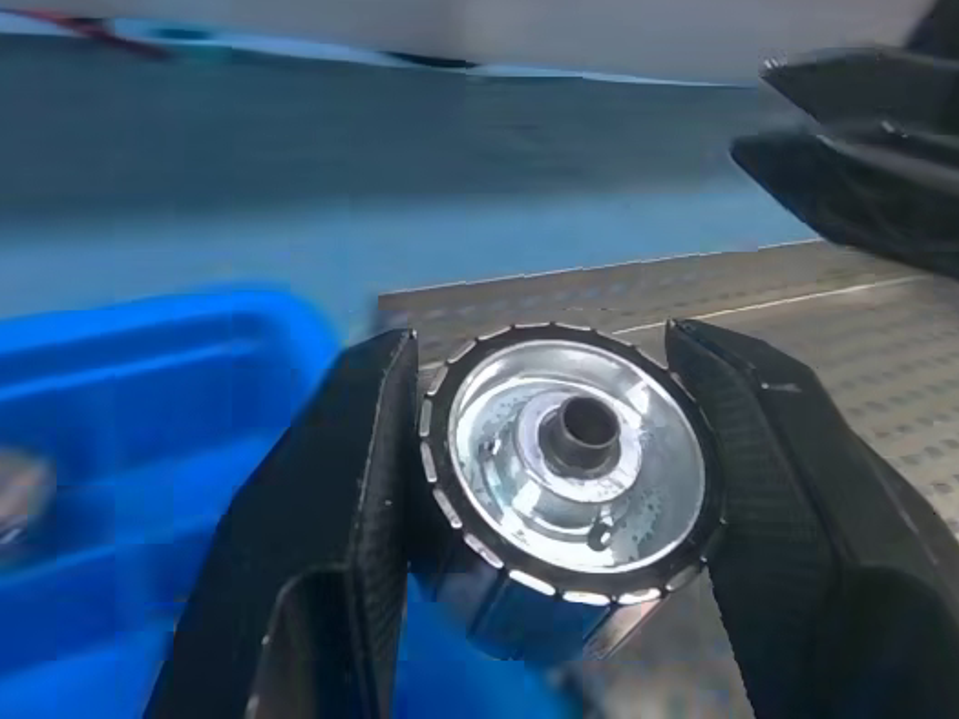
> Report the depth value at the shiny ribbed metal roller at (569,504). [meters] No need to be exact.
0.08
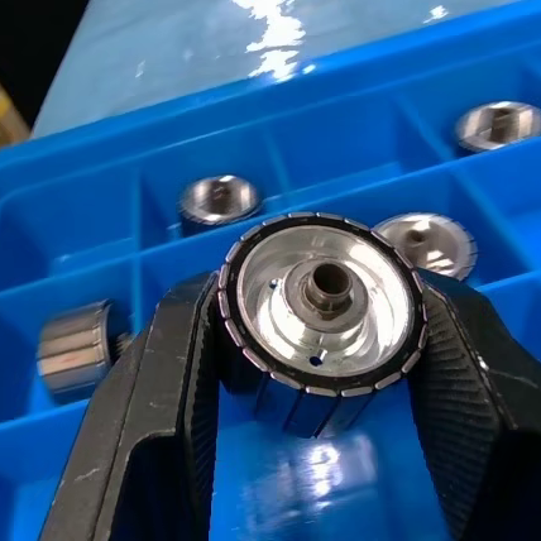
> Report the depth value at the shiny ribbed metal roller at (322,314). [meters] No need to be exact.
0.08
